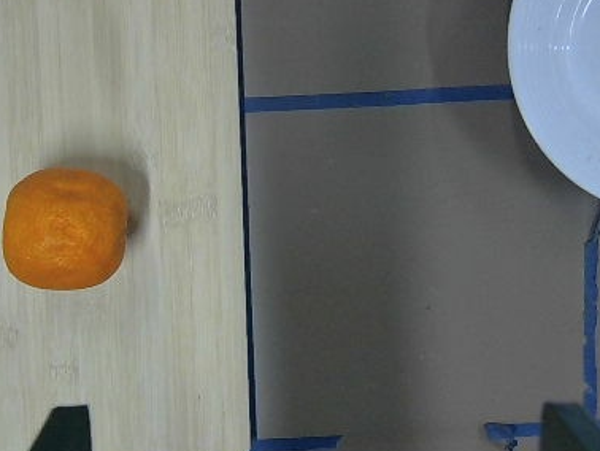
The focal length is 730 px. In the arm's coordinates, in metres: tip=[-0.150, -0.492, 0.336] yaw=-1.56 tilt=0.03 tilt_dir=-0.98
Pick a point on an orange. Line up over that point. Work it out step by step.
Orange: pixel (65, 213)
Going straight down, the gripper lands at: (260, 199)
Gap right in the picture: about -0.116 m
Gap up in the picture: about 0.003 m
Picture right, in the arm's axes = (cos(yaw), sin(yaw)) = (cos(-1.56), sin(-1.56)) = (0.011, -1.000)
Picture up, in the arm's axes = (-sin(yaw), cos(yaw)) = (1.000, 0.011)
Move = gap right * picture right + gap up * picture up = -0.116 * (0.011, -1.000) + 0.003 * (1.000, 0.011) = (0.002, 0.116) m
Target = tip + move = (-0.150, -0.492) + (0.002, 0.116) = (-0.148, -0.376) m
Distance to move = sqrt(0.002^2 + 0.116^2) = 0.116 m
Lined up before the move (within 0.02 m)? 0.116 >= 0.02, so no
